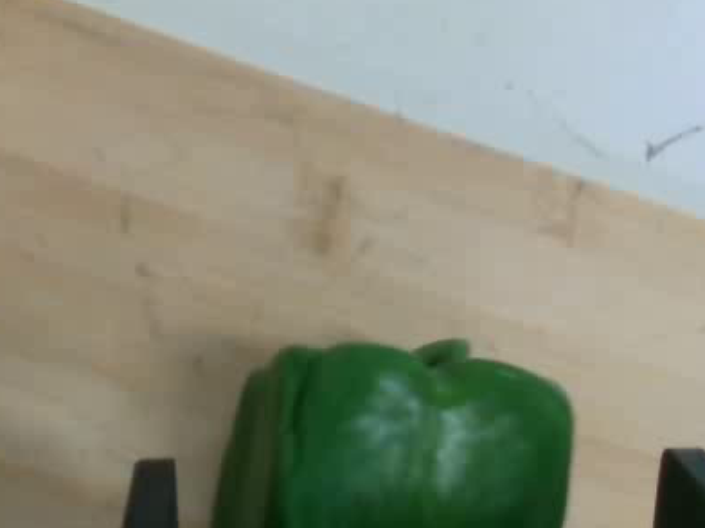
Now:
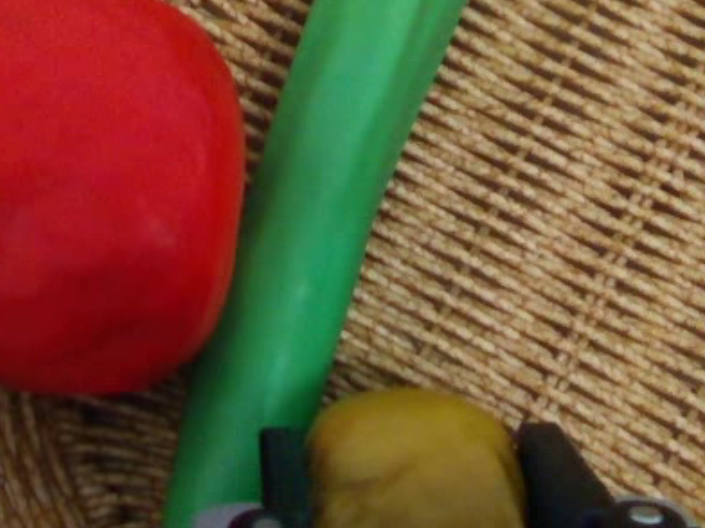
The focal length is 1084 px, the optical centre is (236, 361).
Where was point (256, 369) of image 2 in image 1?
out of view
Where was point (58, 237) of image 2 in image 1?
out of view
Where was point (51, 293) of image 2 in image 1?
out of view
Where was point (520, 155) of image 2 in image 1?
out of view
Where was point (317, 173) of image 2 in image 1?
out of view
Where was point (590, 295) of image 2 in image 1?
out of view
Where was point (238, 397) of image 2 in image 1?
out of view
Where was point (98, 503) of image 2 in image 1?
out of view
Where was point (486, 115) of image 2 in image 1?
out of view
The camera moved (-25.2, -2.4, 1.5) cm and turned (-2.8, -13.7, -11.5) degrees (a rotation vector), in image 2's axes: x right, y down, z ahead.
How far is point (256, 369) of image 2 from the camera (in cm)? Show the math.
Same point in image 1: out of view, so can't triangulate
Estimated depth ≈ 22.1 cm
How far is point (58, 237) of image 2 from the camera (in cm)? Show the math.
Same point in image 1: out of view, so can't triangulate
Estimated depth ≈ 18.2 cm
